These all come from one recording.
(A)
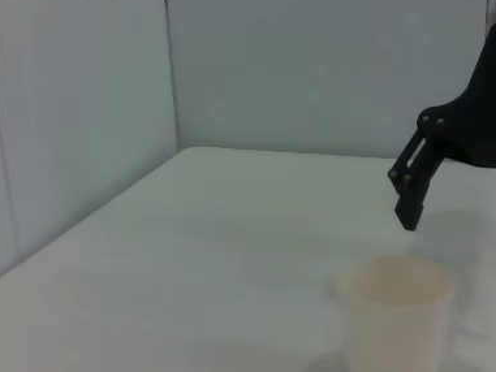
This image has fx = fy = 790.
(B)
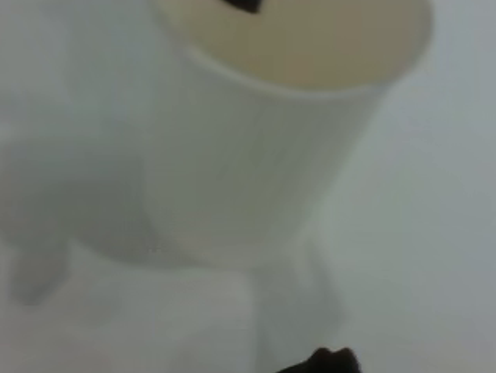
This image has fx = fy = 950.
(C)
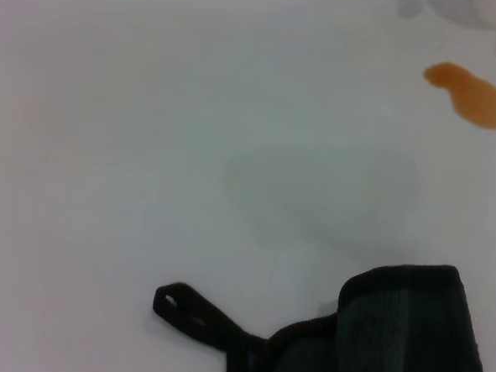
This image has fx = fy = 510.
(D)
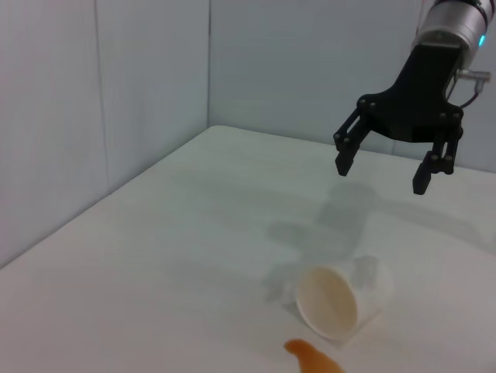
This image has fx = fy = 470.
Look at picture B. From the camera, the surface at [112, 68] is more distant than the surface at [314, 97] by 4.1 inches.
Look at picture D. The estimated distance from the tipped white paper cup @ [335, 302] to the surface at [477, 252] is 10.4 inches.
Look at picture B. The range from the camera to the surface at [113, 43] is 12.6 inches.
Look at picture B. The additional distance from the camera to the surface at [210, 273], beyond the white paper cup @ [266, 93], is 2.5 inches.
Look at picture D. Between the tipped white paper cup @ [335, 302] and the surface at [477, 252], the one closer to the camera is the tipped white paper cup @ [335, 302].
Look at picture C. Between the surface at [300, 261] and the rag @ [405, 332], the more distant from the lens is the surface at [300, 261].
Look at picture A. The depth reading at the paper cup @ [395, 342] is 18.6 inches.
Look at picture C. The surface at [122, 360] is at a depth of 8.6 inches.
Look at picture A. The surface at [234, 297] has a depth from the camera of 25.5 inches.
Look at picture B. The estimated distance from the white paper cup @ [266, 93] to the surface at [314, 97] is 0.4 inches.
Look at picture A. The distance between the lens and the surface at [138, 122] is 37.0 inches.
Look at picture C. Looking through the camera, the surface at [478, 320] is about 8.9 inches away.
